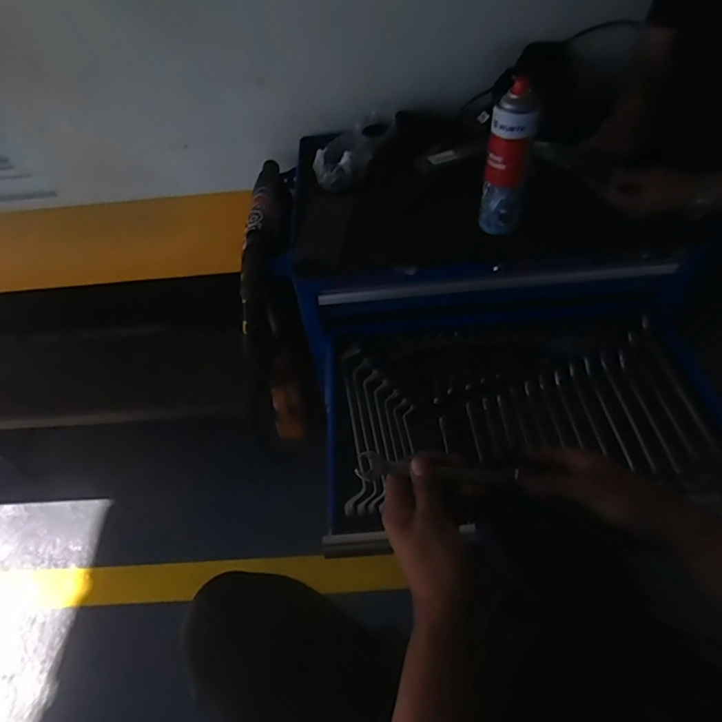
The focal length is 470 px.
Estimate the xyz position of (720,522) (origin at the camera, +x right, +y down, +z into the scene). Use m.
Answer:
(0.309, 0.139, 0.403)

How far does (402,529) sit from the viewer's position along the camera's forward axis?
40.9 cm

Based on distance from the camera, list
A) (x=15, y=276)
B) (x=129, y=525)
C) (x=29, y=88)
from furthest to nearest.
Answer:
(x=129, y=525)
(x=15, y=276)
(x=29, y=88)

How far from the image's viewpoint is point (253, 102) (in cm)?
104.5

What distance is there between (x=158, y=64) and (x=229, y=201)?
1.032 ft

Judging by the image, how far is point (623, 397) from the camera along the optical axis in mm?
745

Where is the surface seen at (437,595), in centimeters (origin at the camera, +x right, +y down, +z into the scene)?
(6.2, 18.9, 37.8)

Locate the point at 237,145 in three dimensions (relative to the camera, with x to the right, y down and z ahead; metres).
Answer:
(-0.292, -0.509, 1.107)

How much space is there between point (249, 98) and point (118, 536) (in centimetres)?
135.6

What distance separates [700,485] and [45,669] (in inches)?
62.54

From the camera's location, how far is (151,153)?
1.11 metres

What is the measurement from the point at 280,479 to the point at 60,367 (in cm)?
86.2

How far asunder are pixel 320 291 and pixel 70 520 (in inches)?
51.86

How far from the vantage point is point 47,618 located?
1324 mm

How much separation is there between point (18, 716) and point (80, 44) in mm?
1596

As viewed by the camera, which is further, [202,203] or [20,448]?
[20,448]

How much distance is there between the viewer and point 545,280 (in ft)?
2.63

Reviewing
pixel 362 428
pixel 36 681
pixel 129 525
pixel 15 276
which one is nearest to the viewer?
pixel 362 428

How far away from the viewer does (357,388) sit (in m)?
0.80

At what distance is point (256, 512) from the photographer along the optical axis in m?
1.63

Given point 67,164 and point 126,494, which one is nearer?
point 67,164

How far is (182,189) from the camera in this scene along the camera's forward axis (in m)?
1.16

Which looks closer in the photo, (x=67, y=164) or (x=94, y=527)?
(x=67, y=164)
